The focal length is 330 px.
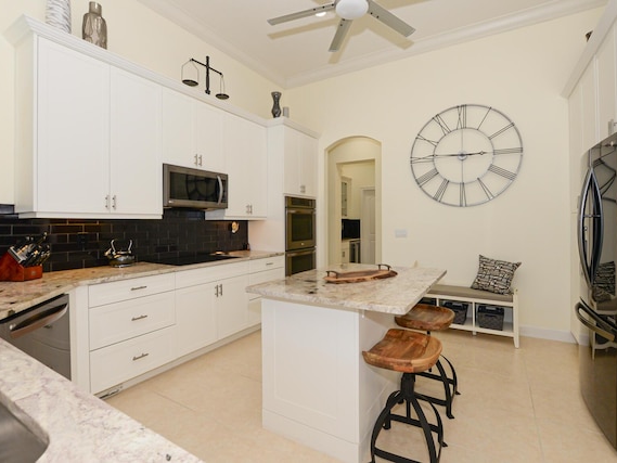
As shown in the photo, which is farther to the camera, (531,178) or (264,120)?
(264,120)

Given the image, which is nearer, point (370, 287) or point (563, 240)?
point (370, 287)

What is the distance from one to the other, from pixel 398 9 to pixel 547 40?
156 centimetres

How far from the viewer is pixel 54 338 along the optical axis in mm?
1980

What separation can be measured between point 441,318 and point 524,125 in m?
2.56

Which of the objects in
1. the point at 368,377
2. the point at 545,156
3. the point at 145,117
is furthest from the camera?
the point at 545,156

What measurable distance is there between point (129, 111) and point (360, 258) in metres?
5.57

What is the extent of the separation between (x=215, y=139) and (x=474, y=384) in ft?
10.6

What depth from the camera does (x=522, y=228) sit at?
3.43 m

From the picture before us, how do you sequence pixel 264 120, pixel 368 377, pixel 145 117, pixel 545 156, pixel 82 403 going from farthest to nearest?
pixel 264 120 → pixel 545 156 → pixel 145 117 → pixel 368 377 → pixel 82 403

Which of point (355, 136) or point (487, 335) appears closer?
point (487, 335)

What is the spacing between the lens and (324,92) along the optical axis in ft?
15.5

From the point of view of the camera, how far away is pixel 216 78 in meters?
3.95

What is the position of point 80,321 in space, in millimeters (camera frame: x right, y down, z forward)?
(-1485, 588, 2200)

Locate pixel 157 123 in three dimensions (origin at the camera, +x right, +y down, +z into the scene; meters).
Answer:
(-1.30, -0.94, 2.89)

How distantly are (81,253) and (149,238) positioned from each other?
0.60m

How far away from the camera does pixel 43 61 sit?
2.18 meters

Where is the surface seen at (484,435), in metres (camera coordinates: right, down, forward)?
(1.04, 1.20, 1.91)

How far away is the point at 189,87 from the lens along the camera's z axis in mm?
3132

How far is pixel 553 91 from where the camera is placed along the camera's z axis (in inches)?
129

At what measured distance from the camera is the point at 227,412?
2.20 metres

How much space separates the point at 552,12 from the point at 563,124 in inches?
43.9

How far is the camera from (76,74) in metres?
2.34
